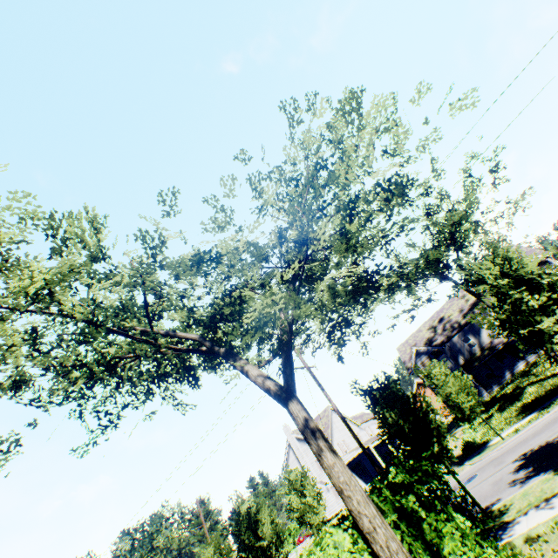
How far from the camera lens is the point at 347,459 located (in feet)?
122

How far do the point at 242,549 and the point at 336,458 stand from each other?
15.8m

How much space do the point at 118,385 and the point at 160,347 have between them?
6.97 feet

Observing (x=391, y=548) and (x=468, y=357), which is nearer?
(x=391, y=548)

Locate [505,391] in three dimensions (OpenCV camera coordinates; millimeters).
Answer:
(22478, 11131, 27719)

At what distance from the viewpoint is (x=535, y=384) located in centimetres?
2342

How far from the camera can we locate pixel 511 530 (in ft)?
28.6

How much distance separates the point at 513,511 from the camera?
9.62m

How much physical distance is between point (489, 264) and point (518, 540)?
8.59m

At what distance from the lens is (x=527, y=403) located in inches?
856

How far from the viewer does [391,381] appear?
1286cm

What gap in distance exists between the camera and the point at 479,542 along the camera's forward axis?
23.2 ft

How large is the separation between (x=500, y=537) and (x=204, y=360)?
1113 cm

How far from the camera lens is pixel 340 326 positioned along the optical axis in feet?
22.6

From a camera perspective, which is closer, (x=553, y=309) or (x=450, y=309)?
(x=553, y=309)

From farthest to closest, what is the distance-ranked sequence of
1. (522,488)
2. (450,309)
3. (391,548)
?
(450,309) > (522,488) > (391,548)

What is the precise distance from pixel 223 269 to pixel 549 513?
459 inches

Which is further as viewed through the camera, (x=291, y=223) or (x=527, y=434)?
(x=527, y=434)

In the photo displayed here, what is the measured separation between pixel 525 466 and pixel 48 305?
61.5 feet

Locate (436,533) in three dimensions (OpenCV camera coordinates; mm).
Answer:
(3585, 5789, 6355)

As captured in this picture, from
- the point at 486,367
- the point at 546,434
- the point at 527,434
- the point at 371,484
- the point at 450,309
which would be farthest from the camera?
the point at 450,309

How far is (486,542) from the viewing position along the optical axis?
7.24 meters

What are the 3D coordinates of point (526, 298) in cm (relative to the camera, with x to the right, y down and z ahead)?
(866, 69, 977)
